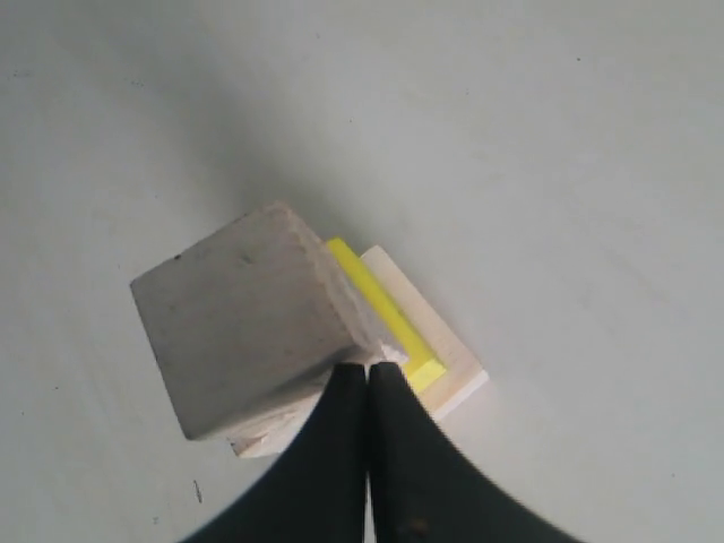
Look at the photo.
Of the two, the point at (278,318) and the point at (83,440), the one nearest the camera is the point at (278,318).
The point at (681,526) has a depth from the camera of 0.276m.
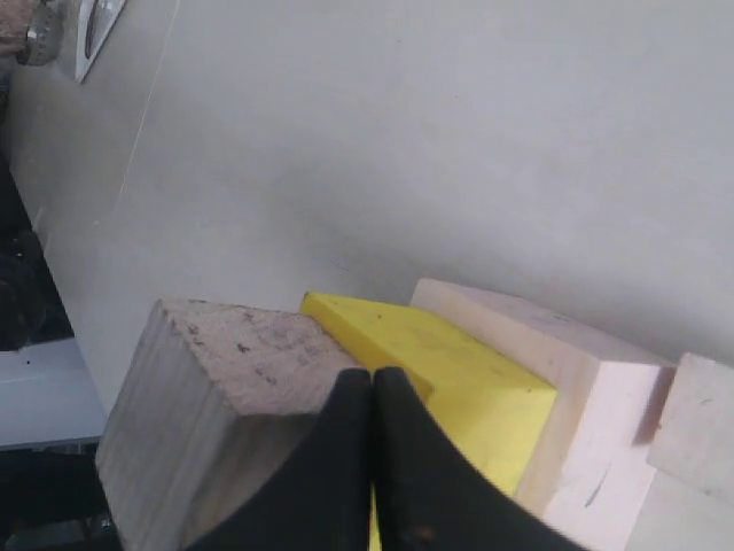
Of the two, the point at (311,499) and the point at (717,484), the one nearest the camera is the point at (311,499).
The point at (673,280) has a depth from the camera of 0.229m.
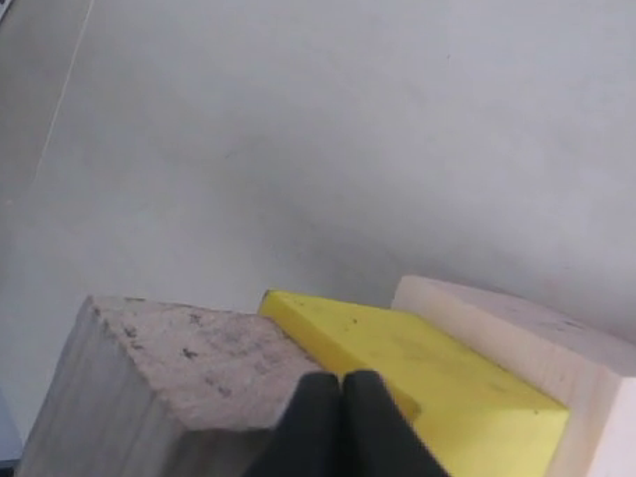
Of the two, the point at (500,84) and the point at (85,384), the one nearest the camera is the point at (85,384).
The point at (585,208) has a depth from the camera of 0.266m.
